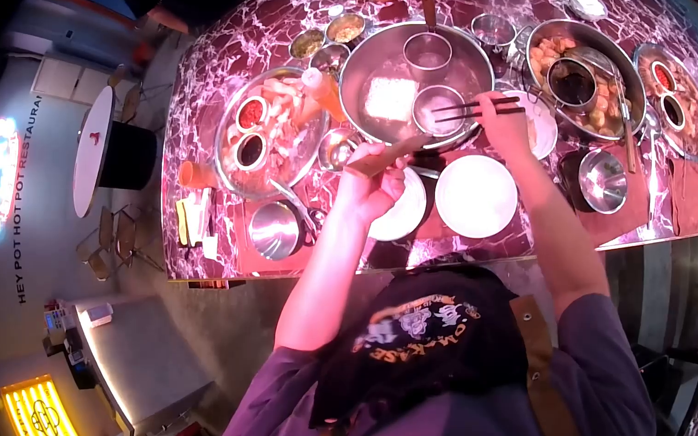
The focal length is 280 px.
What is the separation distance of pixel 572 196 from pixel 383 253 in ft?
1.62

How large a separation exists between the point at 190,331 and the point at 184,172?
188.0 centimetres

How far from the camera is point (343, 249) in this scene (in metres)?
0.40

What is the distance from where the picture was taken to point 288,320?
1.304 ft

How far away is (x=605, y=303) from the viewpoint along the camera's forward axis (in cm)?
22.9

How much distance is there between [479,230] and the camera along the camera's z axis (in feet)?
1.77

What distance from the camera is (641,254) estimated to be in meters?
0.92

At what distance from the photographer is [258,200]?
2.676ft

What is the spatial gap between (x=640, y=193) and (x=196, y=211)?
4.430 feet

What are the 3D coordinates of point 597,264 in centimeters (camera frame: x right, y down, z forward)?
(34.5, 5.8, 27.9)

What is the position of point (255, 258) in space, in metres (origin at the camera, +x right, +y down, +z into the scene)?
(-0.278, 0.116, 0.804)

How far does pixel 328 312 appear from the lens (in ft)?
1.27

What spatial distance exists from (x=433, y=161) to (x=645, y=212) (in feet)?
2.08

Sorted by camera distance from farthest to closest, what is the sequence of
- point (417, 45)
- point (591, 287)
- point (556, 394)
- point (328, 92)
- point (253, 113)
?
point (253, 113)
point (417, 45)
point (328, 92)
point (591, 287)
point (556, 394)

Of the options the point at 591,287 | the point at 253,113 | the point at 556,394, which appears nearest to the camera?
the point at 556,394

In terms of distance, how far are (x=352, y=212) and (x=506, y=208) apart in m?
0.35

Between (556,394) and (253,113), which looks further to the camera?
(253,113)

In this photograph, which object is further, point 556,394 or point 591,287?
point 591,287

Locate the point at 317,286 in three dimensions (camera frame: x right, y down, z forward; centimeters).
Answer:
(-4.6, 9.7, 39.5)

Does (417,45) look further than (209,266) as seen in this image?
No

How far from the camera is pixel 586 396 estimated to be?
134 mm

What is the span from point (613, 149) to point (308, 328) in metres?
0.81

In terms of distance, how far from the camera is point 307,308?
0.39 metres
